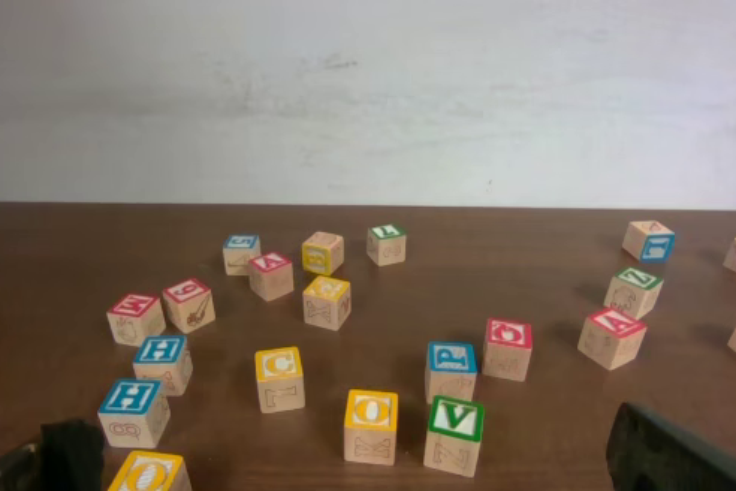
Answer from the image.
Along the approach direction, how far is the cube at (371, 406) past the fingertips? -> 15.4 cm
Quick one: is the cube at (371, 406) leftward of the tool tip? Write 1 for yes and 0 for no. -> 0
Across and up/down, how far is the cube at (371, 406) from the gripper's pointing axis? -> right by 1.9 cm; down by 12.8 cm
